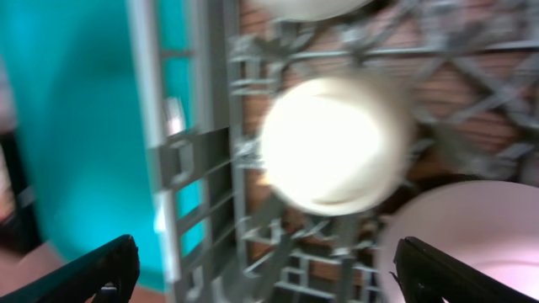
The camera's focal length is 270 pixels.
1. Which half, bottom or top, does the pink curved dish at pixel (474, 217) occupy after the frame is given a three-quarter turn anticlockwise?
Bottom.
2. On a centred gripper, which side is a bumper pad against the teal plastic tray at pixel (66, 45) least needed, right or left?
Right.
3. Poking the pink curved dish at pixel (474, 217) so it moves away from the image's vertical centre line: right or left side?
Left.
